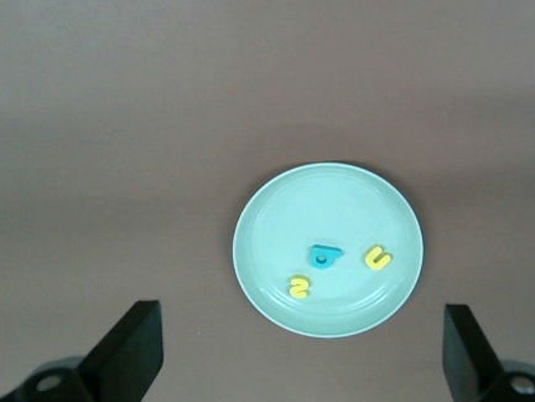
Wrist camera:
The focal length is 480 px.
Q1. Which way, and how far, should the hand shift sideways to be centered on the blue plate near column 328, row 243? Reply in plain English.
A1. Close to 0.3 centimetres to the right.

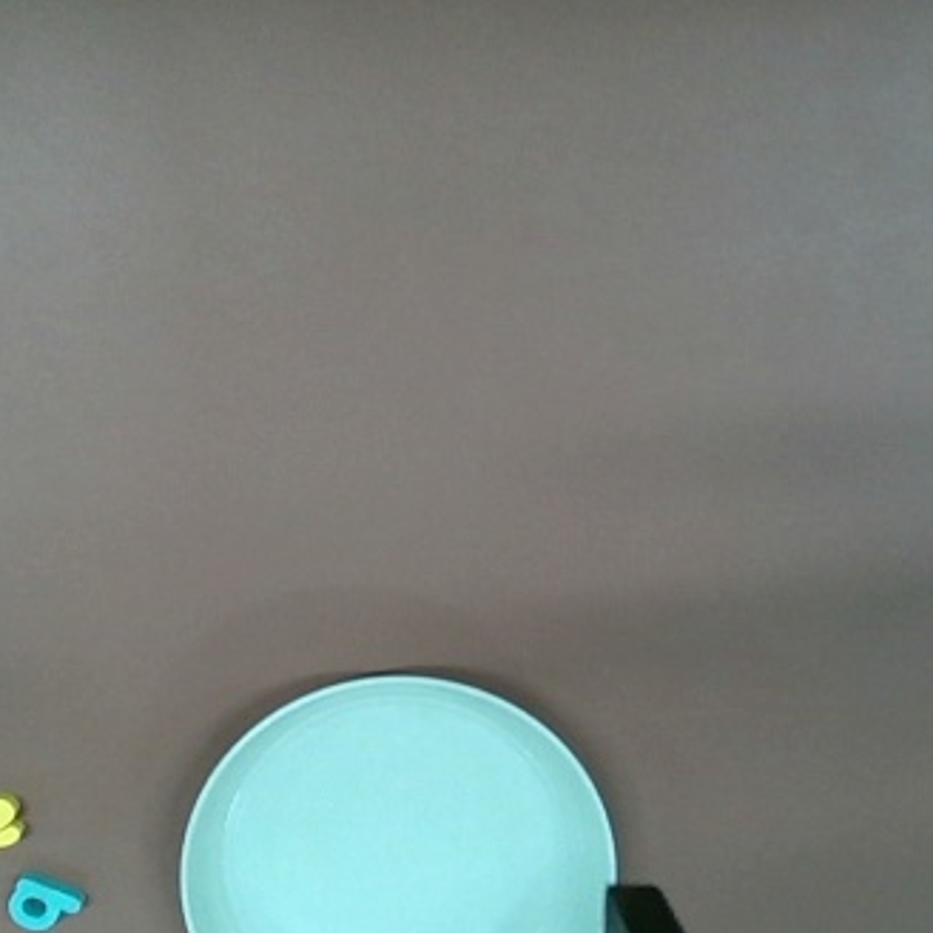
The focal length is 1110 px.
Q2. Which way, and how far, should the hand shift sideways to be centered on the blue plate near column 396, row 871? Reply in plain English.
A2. Close to 3.0 centimetres to the right.

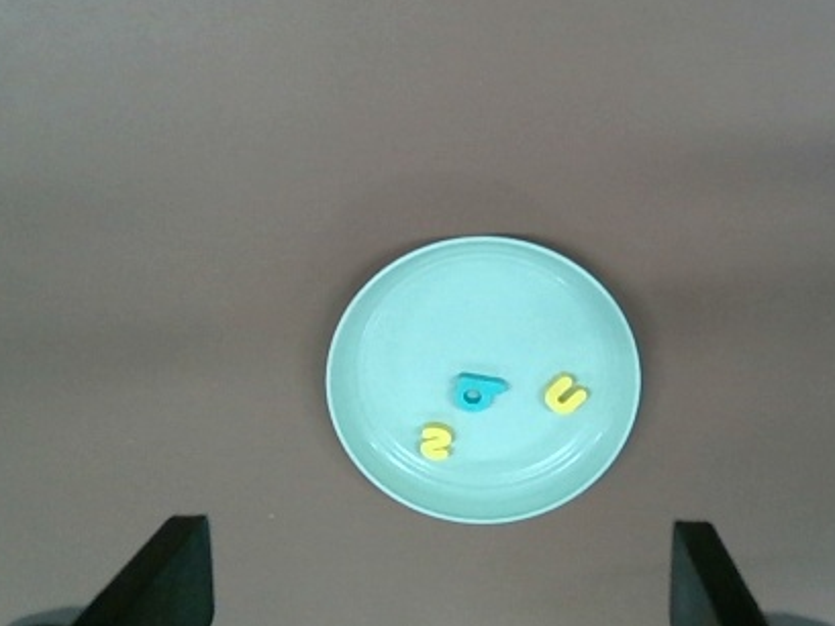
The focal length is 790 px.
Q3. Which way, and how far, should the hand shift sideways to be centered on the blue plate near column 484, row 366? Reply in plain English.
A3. Close to 0.4 centimetres to the right.

